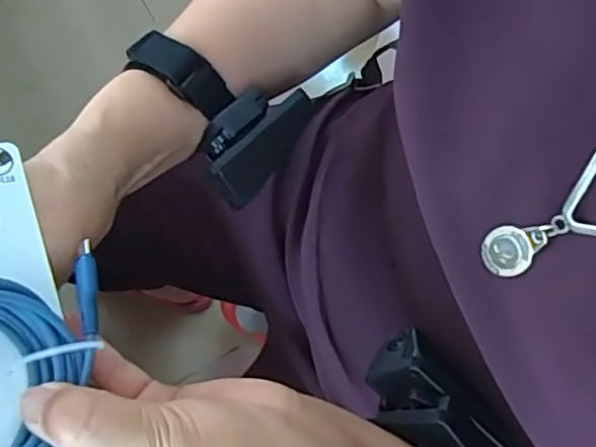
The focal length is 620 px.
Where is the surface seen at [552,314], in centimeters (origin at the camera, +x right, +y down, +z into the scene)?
(8.8, 3.1, 22.1)

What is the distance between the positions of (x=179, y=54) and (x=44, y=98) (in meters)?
1.464

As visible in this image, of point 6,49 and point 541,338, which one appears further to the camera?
point 6,49

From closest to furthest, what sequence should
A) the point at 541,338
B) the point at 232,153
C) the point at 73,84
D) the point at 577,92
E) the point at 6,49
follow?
the point at 577,92 → the point at 541,338 → the point at 232,153 → the point at 6,49 → the point at 73,84

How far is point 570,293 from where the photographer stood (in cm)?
21.5

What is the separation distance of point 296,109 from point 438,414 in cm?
17.1

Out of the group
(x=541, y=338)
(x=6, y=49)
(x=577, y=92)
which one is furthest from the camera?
(x=6, y=49)

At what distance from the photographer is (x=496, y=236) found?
0.238 meters

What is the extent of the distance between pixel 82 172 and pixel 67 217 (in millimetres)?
25

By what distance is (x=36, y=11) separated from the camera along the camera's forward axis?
1.489 metres

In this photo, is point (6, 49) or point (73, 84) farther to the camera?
point (73, 84)

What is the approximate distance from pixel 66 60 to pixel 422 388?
1574mm

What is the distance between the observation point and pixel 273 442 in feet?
0.741

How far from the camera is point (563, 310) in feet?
0.714

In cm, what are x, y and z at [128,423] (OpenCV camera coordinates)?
(-5.9, 6.9, 21.3)

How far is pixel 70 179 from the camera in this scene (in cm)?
27.0

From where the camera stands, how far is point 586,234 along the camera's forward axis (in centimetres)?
20.8

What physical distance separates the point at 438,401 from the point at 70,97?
5.258 feet

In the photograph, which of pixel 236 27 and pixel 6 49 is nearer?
pixel 236 27

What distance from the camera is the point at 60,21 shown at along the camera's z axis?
1530 mm

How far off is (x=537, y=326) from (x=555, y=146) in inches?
2.54

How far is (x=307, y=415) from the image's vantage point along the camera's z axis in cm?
25.2

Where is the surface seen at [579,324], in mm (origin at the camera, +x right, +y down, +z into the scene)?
(93, 33, 212)
